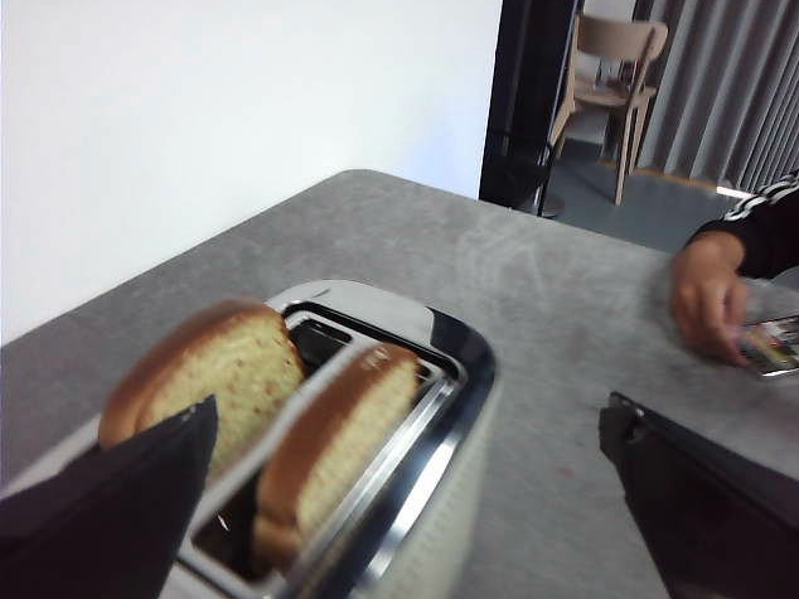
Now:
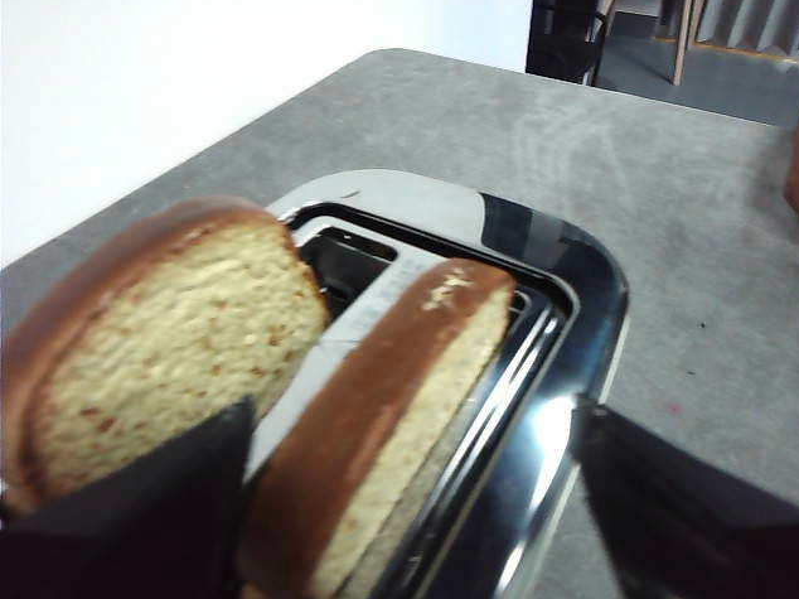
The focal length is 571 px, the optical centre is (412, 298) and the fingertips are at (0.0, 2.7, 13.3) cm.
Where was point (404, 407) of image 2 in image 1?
[349, 420]
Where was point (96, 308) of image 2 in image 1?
[179, 359]
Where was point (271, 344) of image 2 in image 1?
[266, 393]
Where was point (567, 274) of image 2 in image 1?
[460, 356]
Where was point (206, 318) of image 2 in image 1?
[232, 372]
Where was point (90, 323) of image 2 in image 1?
[175, 368]
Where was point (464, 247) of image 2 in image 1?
[395, 336]
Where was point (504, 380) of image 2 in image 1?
[412, 418]
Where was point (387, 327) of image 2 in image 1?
[341, 377]
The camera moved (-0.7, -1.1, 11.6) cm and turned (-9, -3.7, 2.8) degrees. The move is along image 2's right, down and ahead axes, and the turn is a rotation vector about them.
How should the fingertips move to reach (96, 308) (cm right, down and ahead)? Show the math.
Same point in image 1: (179, 359)
Lens distortion: small
Corrected for the turn = (179, 359) rotated by (9, 3.7, -2.8) degrees = (223, 279)
Disparity in x = 223 - 96 = 127 px
Pixels from centre = 223 - 412 = -189 px
Depth = (focal length * move right - pixels from centre * move ahead) / disparity = (571 * (-0.7) - (-189) * 11.6) / 127 = (-399.7 - (-2192.4)) / 127 = 1792.7 / 127 = 14.1 cm
Right of the camera = (x - centre x) * depth / focal length = (96 - 412) * 14.1 / 571 = -7.8 cm
Down from the camera = (y - centre y) * depth / focal length = (308 - 298) * 14.1 / 571 = 0.2 cm
Offset = (right, down, depth) - fingertips = (-7.8, 0.2, 14.1) - (0.0, 2.7, 13.3) = (-7.8, -2.5, 0.8) cm
Between the fingers? no
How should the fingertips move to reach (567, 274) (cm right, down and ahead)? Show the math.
Same point in image 1: (460, 356)
Lens distortion: small
Corrected for the turn = (460, 356) rotated by (9, 3.7, -2.8) degrees = (498, 263)
Disparity in x = 498 - 567 = -69 px
Pixels from centre = 498 - 412 = 86 px
Depth = (focal length * move right - pixels from centre * move ahead) / disparity = (571 * (-0.7) - 86 * 11.6) / (-69) = (-399.7 - 997.6) / (-69) = -1397.3 / (-69) = 20.3 cm
Right of the camera = (x - centre x) * depth / focal length = (567 - 412) * 20.3 / 571 = 5.5 cm
Down from the camera = (y - centre y) * depth / focal length = (274 - 298) * 20.3 / 571 = -0.9 cm
Offset = (right, down, depth) - fingertips = (5.5, -0.9, 20.3) - (0.0, 2.7, 13.3) = (5.5, -3.6, 7.0) cm
Between the fingers? no
